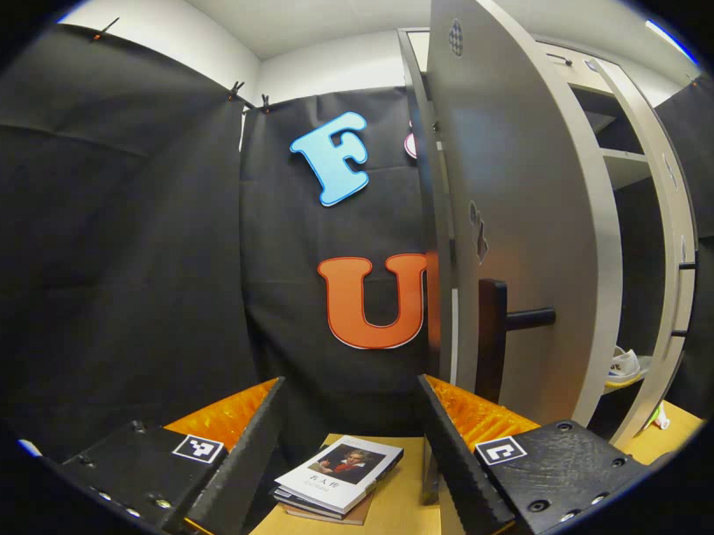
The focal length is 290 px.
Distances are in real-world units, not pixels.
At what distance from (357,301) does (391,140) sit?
0.612 metres

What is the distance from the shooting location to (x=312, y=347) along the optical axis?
0.862 m

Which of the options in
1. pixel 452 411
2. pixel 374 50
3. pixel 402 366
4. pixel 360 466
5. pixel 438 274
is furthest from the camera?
pixel 374 50

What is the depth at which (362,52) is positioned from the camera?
48.45 inches

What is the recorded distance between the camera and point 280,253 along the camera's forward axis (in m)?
0.878

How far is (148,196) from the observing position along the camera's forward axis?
541 millimetres

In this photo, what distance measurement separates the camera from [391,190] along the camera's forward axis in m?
0.856

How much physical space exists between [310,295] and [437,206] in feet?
2.057

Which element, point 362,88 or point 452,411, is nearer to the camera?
point 452,411

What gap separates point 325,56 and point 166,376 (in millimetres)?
1983

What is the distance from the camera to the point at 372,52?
1221mm

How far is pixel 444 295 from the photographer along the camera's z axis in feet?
1.076

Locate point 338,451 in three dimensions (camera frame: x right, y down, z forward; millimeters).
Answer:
(-52, 549, 583)

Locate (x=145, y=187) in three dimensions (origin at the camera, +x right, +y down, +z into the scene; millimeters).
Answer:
(-535, -222, 530)

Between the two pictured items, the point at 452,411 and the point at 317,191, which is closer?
the point at 452,411

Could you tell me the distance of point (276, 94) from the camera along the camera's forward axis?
51.85 inches

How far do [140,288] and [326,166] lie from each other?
70.9 cm

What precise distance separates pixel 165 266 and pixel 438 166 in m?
0.674

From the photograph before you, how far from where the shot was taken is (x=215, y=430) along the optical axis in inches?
3.00

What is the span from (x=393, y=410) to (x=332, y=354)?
309mm

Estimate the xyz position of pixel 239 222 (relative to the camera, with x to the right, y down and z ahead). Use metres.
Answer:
(-0.392, -0.167, 0.861)

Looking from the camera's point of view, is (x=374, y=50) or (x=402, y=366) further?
(x=374, y=50)

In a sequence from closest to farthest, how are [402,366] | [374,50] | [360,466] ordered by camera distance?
[360,466]
[402,366]
[374,50]
